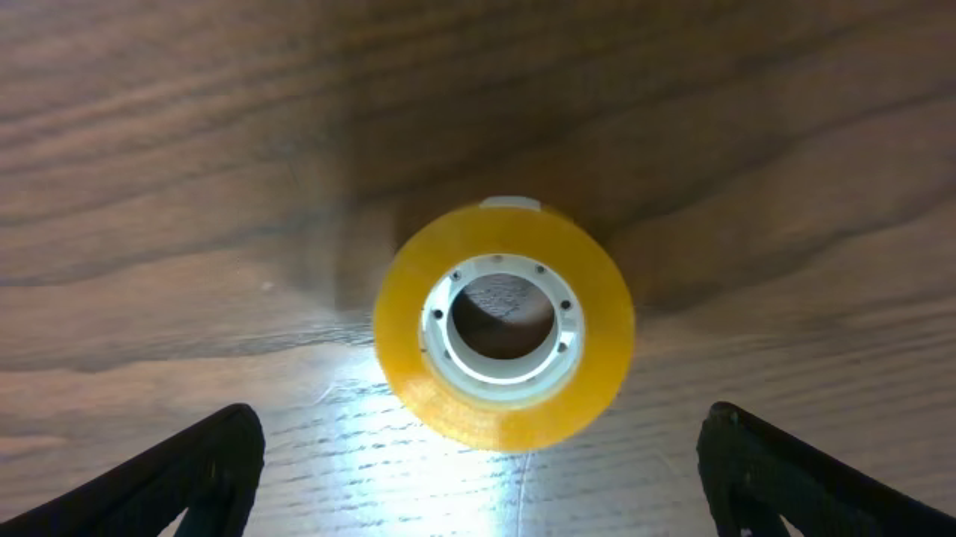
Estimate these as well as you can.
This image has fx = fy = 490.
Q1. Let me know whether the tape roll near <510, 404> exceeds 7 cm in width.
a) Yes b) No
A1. b

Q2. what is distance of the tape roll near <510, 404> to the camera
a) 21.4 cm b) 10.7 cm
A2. b

